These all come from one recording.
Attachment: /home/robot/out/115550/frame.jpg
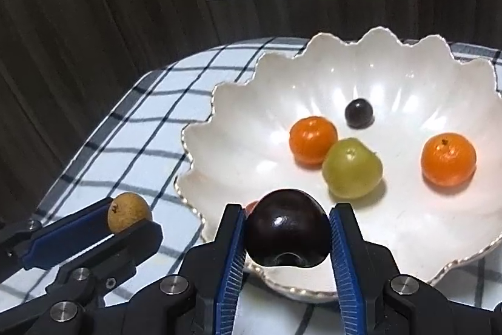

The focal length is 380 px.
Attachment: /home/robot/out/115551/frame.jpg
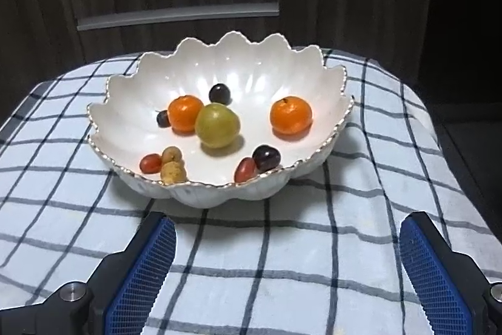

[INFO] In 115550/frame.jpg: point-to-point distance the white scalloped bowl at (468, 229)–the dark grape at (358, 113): 15.7cm
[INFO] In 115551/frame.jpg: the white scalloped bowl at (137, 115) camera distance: 42.4cm
